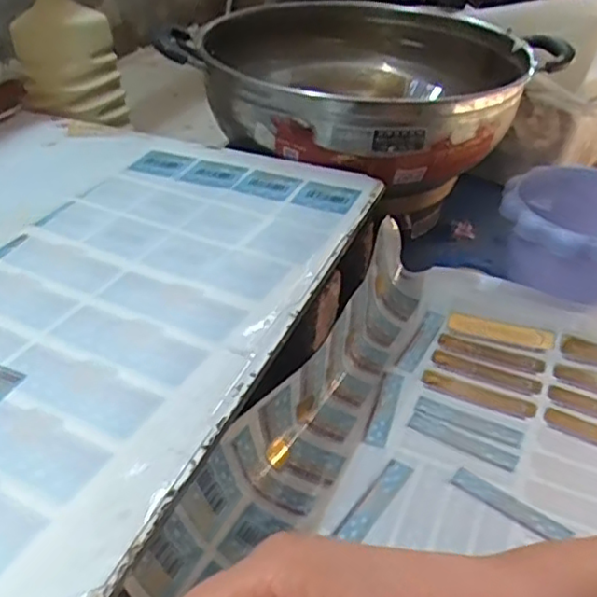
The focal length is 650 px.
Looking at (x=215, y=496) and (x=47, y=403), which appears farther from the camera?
(x=215, y=496)

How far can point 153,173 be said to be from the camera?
559 mm

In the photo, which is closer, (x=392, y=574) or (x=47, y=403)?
(x=392, y=574)

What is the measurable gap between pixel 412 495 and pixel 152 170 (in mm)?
342

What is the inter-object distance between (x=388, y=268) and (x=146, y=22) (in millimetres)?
995

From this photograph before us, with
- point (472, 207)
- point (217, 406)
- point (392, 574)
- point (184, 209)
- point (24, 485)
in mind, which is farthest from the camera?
point (472, 207)

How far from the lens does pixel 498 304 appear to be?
0.614 metres

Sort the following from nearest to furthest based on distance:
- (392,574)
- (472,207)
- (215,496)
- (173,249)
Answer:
(392,574) → (215,496) → (173,249) → (472,207)

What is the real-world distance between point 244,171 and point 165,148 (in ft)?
0.289

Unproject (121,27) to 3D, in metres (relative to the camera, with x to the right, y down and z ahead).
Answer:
(-0.320, -0.491, 1.178)

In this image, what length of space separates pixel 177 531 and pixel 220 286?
0.153 meters

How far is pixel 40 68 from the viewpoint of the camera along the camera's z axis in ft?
2.132

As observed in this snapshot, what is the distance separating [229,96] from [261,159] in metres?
0.069

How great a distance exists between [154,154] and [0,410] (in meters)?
0.313

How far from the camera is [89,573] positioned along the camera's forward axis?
0.272 meters

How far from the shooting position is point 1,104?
635 millimetres

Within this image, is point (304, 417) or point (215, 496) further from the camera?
point (304, 417)

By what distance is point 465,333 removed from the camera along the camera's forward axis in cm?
60.6

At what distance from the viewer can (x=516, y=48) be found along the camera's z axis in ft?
2.195

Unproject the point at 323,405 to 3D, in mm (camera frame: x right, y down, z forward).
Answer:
(20, 85, 521)

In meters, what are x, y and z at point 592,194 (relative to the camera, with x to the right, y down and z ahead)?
(0.286, -0.101, 0.634)

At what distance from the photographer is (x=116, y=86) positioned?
0.684 meters

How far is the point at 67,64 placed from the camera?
64.9cm
